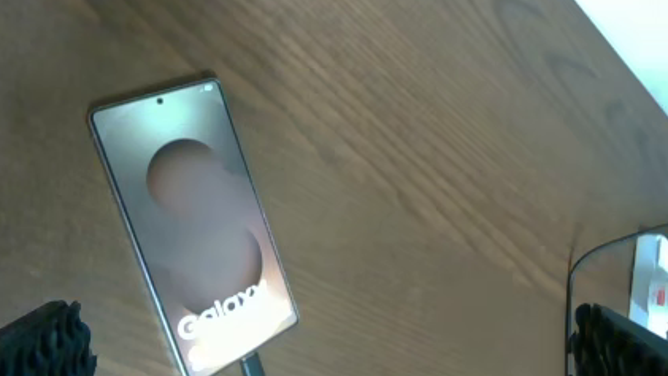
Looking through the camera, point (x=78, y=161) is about 268 mm away.
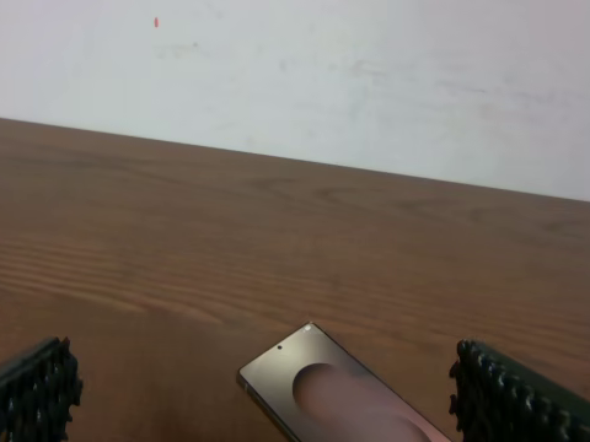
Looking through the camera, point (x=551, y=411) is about 72 mm away.
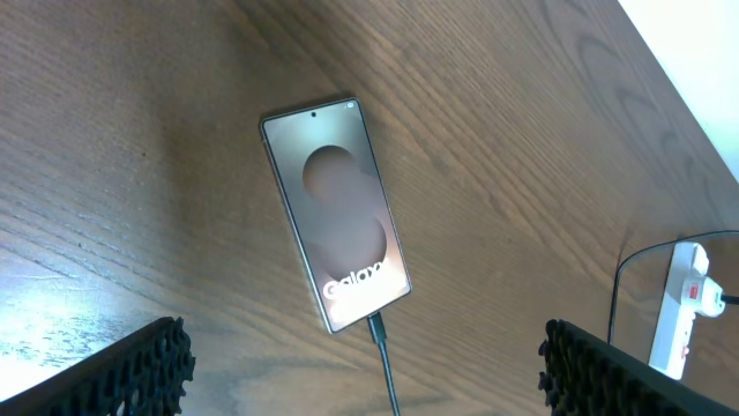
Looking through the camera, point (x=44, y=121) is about 197 mm away.
